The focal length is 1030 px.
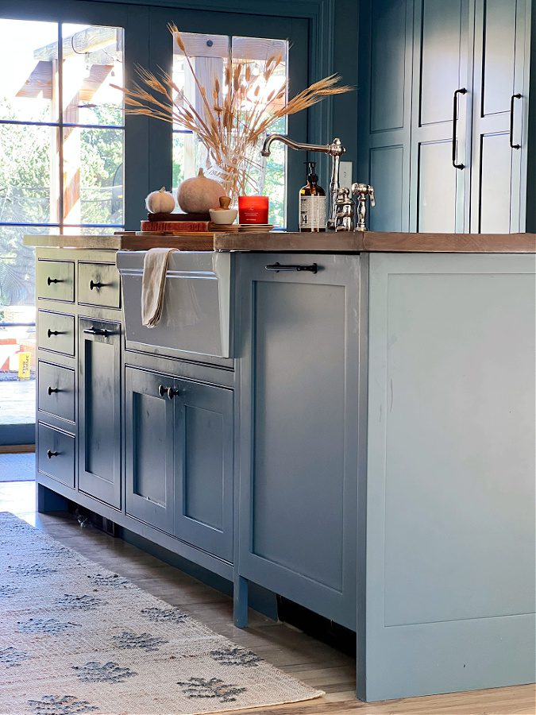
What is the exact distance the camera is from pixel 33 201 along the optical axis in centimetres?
466

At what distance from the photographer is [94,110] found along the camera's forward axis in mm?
4672

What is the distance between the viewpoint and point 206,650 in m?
2.20

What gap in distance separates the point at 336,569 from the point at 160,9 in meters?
3.38

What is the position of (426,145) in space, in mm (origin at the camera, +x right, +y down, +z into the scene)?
(661, -885, 4320)

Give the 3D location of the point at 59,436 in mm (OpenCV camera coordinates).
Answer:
(-689, 262, 3420)

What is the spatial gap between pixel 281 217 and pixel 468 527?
3.12 metres

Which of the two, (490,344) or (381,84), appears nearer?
(490,344)

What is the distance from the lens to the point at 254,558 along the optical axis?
228 cm

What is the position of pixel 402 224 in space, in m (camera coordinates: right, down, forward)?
(0.59, -0.58, 4.52)

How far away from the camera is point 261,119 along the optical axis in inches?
187

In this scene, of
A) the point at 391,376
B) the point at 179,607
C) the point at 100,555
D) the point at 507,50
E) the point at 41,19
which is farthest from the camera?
the point at 41,19

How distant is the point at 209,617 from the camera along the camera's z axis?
95.7 inches

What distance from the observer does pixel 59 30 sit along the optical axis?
4.59 m

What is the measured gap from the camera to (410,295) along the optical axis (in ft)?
6.28

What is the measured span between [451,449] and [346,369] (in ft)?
0.82

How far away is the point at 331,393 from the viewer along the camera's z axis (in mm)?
2014

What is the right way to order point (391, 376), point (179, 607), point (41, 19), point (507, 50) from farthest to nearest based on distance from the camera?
point (41, 19) > point (507, 50) > point (179, 607) > point (391, 376)

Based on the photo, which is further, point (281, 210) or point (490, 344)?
point (281, 210)

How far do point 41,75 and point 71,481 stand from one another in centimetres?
213

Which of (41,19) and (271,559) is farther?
(41,19)

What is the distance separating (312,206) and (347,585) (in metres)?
0.97

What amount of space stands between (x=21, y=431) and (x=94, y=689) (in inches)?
110
